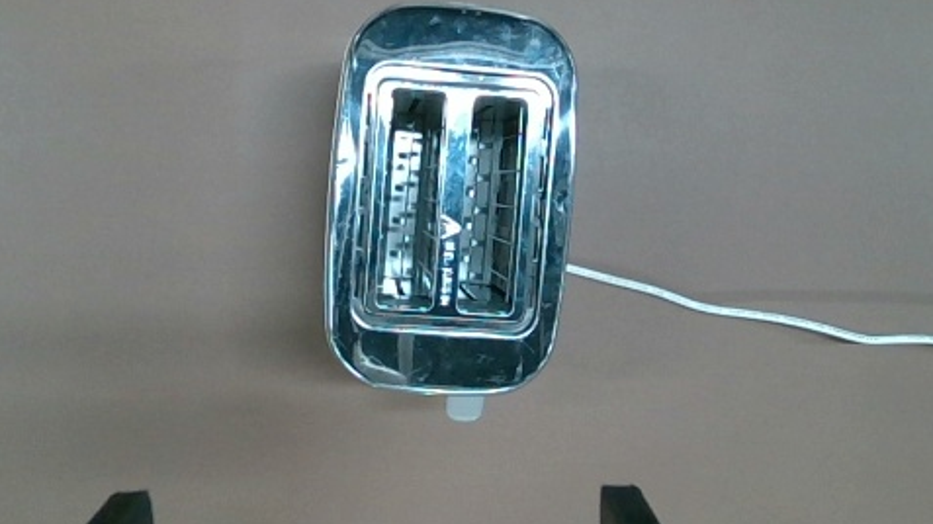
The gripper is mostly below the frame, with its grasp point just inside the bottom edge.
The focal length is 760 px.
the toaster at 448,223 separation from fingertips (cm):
32
